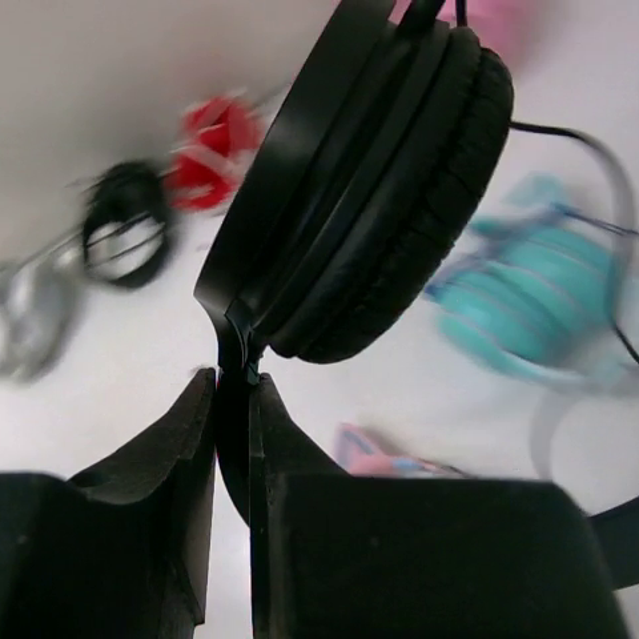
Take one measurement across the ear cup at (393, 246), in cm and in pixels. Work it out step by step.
Physical span ≈ 6.7 cm
Endpoints: (322, 362), (504, 67)
Span in the image = √((504 - 322)² + (362 - 67)²) = 347 px
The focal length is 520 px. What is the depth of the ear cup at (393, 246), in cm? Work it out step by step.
Depth = focal length · physical span / span in the image = 520 · 6.7 / 347 = 10.0 cm
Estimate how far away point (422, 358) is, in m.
0.46
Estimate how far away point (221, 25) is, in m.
0.62
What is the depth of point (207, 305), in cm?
11.6
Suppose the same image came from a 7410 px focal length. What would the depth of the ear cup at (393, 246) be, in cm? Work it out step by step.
Depth = focal length · physical span / span in the image = 7410 · 6.7 / 347 = 143.1 cm
